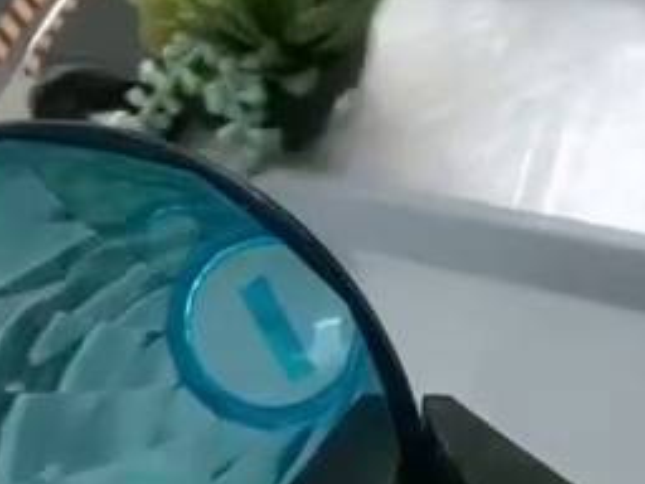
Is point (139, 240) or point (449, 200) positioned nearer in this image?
point (139, 240)

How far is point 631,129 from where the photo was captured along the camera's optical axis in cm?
33.2

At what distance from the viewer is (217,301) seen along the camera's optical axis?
12.4 centimetres

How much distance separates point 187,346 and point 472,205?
0.621 feet

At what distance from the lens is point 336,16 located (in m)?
0.29

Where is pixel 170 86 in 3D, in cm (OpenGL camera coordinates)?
(-5.8, 5.8, -31.5)

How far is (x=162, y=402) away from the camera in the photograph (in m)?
0.13

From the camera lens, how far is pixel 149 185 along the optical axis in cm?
12.0

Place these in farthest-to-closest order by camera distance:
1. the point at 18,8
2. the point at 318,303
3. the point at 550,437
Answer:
the point at 18,8 → the point at 550,437 → the point at 318,303

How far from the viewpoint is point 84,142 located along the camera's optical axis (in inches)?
4.59

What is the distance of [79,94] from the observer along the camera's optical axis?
1.214 feet

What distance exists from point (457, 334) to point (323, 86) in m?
0.11

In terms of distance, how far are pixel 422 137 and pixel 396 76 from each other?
0.04 m

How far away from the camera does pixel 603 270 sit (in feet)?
0.93

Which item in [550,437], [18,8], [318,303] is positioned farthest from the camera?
[18,8]

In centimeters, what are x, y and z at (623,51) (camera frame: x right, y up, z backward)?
(13.0, 8.2, -35.6)

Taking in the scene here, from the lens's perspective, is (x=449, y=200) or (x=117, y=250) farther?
(x=449, y=200)

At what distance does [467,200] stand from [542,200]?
0.132 ft

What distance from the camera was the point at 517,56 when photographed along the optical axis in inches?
14.41

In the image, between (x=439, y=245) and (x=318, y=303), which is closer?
(x=318, y=303)

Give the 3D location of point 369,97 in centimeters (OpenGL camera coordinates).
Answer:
(2.1, 6.4, -36.8)

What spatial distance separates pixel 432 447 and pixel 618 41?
1.033ft
